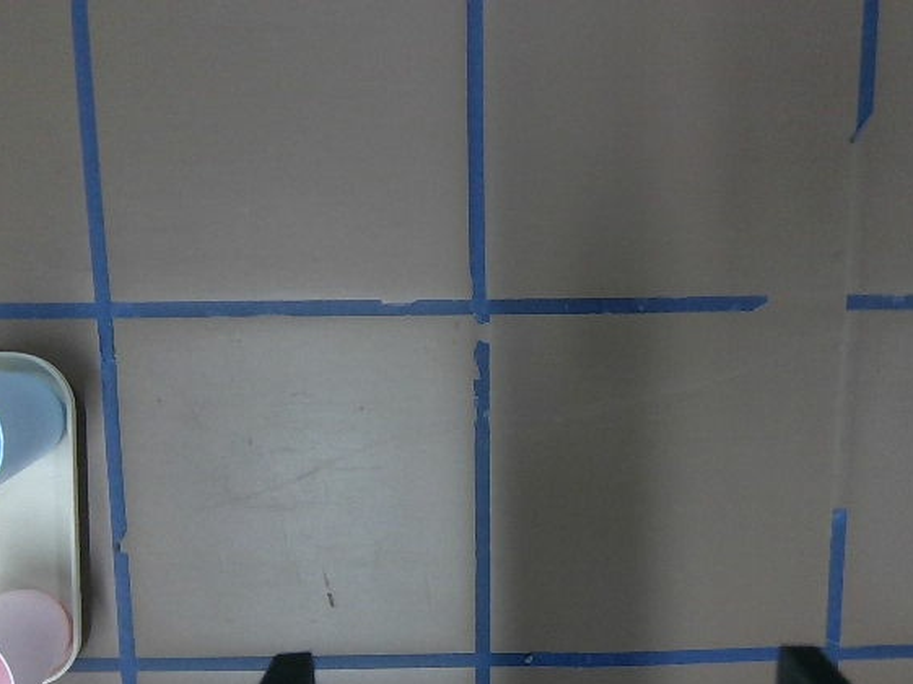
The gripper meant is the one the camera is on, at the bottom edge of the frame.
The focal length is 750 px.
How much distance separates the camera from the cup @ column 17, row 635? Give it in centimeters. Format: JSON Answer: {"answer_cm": 44.7}
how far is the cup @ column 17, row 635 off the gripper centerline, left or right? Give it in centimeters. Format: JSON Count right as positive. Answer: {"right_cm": -29.2}
